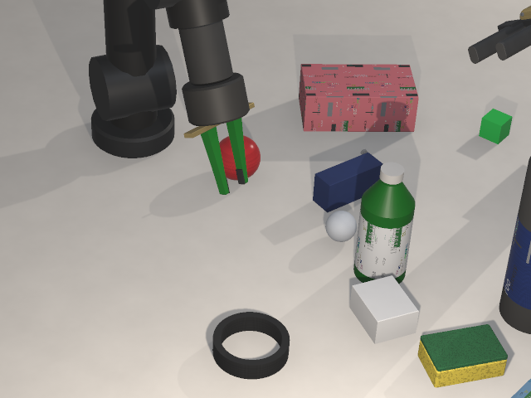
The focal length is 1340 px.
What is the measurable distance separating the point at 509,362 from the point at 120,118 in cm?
67.0

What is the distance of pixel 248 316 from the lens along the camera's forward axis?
5.497 feet

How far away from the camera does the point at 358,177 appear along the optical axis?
1.887 m

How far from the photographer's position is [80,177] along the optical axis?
75.86 inches

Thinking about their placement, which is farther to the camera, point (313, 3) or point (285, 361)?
point (313, 3)

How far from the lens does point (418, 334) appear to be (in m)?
1.698

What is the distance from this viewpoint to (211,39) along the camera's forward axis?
1570mm

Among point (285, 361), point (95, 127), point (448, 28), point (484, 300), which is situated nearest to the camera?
point (285, 361)

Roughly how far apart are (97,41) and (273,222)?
0.545 meters

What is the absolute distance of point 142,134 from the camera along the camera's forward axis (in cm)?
195.6

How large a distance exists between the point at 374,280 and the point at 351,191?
0.693ft

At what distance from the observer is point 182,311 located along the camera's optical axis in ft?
5.619

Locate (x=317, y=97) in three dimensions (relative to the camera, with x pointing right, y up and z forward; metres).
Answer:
(0.077, 0.152, 2.005)

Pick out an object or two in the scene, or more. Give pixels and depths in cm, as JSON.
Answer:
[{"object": "bottle", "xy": [384, 227], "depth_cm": 170.3}, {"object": "ball", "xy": [341, 225], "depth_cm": 180.9}]

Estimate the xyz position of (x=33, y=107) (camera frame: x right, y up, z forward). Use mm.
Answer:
(-356, 141, 2061)

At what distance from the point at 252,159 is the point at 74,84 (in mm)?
374

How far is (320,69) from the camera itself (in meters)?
2.067

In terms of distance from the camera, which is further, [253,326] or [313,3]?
[313,3]
